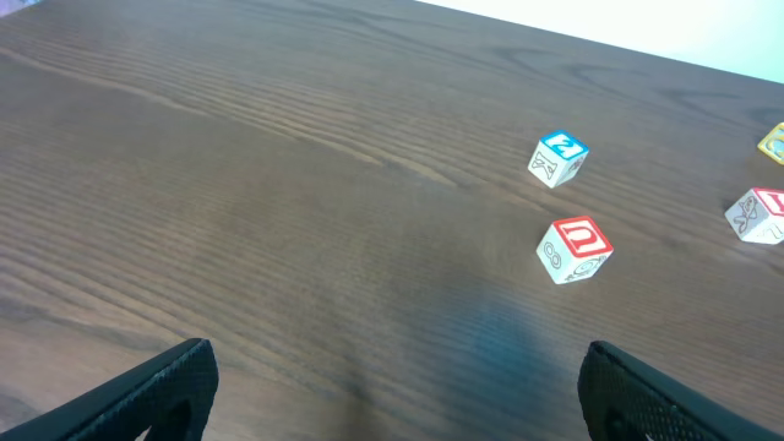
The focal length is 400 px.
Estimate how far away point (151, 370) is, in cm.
7.4
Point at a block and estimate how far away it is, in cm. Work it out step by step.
Location: (561, 152)
Edge pixels: (541, 179), (573, 137)
Size in pixels = sqrt((573 - 541)^2 + (179 - 137)^2) = 53 px
Physical size ≈ 4.1 cm
Distance = focal length * physical size / size in pixels = 400 * 4.1 / 53 = 30.9 cm
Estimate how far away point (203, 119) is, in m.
0.341
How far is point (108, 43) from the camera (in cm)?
40.8
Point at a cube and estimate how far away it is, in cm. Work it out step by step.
Location: (576, 249)
Edge pixels: (546, 267), (601, 230)
Size in pixels = sqrt((601 - 546)^2 + (267 - 230)^2) = 66 px
Physical size ≈ 4.2 cm
Distance = focal length * physical size / size in pixels = 400 * 4.2 / 66 = 25.5 cm
